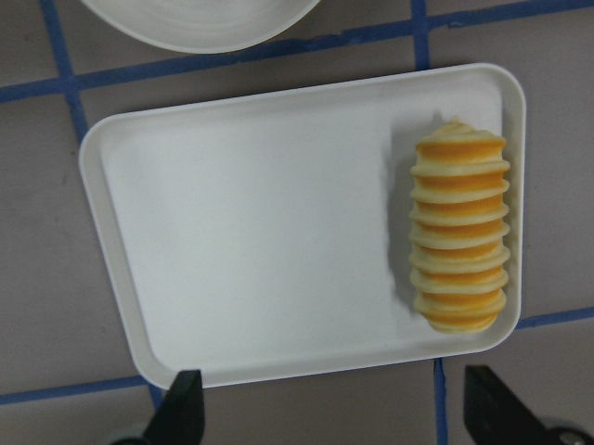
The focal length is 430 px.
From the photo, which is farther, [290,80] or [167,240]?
[167,240]

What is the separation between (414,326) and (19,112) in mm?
335

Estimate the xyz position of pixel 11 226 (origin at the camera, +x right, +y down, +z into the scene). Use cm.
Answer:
(-21.6, 0.3, 32.2)

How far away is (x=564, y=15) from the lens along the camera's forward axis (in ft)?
0.941

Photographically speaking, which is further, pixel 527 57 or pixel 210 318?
pixel 210 318

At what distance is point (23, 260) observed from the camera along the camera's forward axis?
33.1 cm

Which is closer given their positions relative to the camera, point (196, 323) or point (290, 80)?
point (290, 80)

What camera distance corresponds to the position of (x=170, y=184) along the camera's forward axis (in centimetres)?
31.4

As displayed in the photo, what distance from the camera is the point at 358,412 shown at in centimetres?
38.0

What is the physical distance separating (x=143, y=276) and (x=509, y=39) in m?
0.314

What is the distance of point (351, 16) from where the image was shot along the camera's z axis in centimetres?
28.5

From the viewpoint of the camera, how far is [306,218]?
324 millimetres

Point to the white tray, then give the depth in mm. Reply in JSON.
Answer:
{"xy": [251, 241], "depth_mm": 329}

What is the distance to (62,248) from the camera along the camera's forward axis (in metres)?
0.329

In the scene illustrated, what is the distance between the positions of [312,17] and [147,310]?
250 millimetres

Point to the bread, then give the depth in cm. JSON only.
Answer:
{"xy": [459, 227], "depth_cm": 28.5}

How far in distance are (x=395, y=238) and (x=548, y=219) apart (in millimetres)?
118

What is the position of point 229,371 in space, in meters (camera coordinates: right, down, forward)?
(-0.058, 0.125, 0.361)

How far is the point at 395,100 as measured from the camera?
11.81 inches
